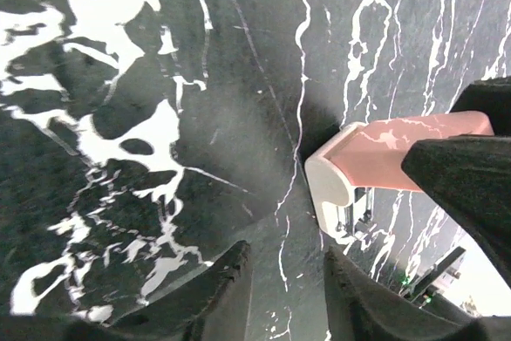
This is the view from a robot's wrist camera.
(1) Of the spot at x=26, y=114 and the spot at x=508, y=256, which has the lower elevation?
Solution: the spot at x=26, y=114
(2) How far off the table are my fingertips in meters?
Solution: 0.019 m
